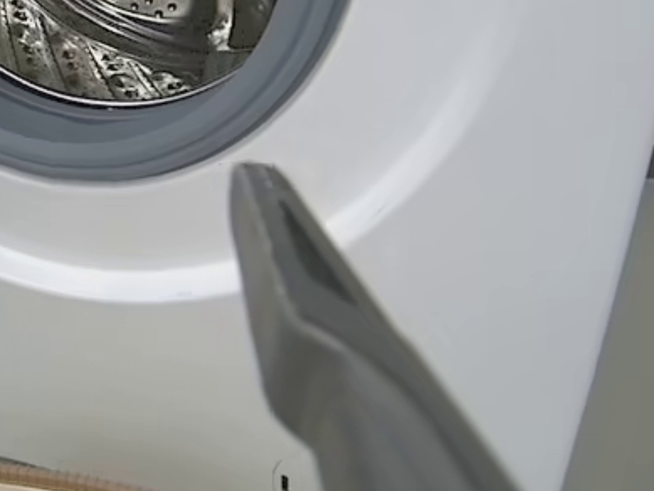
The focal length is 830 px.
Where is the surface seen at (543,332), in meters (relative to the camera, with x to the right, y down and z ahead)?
(0.107, 0.043, 0.504)

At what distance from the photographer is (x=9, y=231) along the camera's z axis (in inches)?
21.52

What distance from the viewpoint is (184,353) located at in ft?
1.848

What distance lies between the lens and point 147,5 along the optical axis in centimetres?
81.3

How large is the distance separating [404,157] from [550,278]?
0.093 metres

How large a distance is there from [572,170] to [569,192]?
0.040 ft

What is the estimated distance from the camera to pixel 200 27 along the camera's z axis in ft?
2.733

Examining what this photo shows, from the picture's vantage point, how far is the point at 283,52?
44.2 centimetres

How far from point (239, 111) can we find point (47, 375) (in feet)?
0.880

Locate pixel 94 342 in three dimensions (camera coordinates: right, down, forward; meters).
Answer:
(-0.156, 0.069, 0.573)

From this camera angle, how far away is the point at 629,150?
1.422 feet

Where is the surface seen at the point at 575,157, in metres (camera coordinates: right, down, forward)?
(0.109, -0.043, 0.439)

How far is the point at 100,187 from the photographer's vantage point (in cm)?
51.5

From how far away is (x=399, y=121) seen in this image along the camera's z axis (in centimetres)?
45.8

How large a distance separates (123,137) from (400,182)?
0.161 meters

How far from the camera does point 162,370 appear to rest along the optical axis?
579mm
